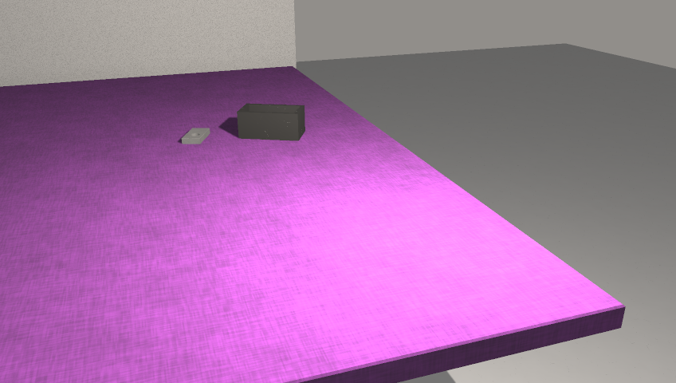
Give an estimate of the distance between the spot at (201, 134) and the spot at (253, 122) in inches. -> Approx. 4 inches.
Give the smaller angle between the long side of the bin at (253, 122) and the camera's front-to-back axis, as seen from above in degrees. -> Approx. 81°.
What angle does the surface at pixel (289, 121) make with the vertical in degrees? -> Approx. 0°.
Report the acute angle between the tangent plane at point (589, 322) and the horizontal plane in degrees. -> Approx. 90°.
